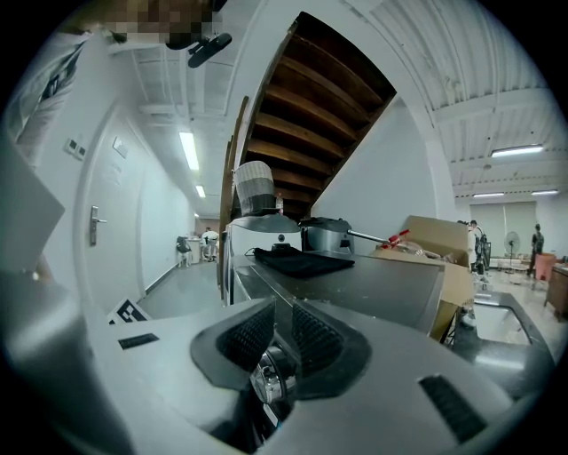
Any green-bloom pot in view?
No.
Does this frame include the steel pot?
Yes.
